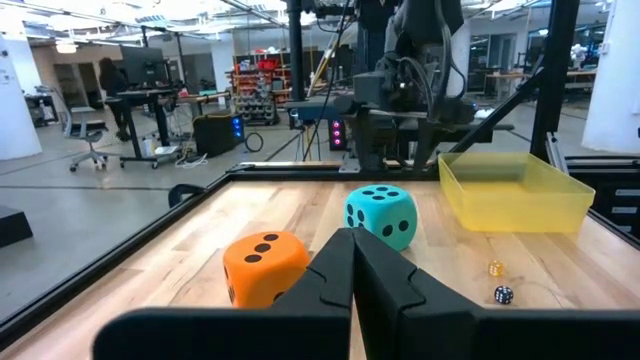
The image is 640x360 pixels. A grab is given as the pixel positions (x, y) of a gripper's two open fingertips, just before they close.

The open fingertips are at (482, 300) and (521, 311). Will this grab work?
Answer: No

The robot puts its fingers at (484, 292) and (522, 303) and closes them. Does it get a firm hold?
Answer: Yes

